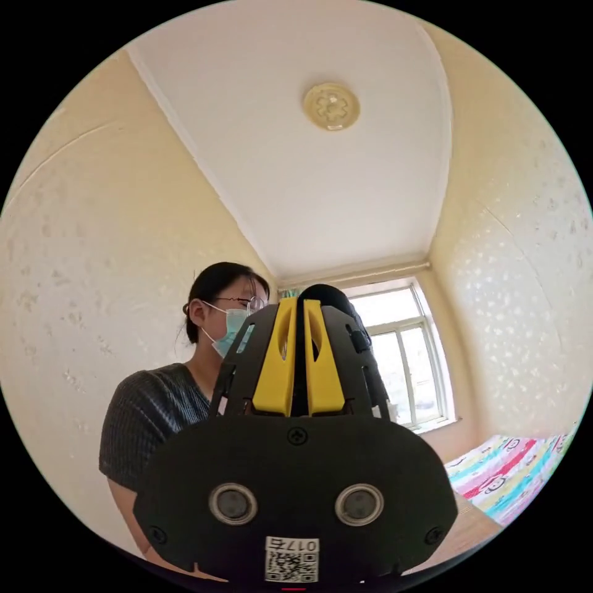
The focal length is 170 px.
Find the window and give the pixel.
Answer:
[402,358]

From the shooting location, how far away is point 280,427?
0.047 meters

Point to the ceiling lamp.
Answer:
[332,107]
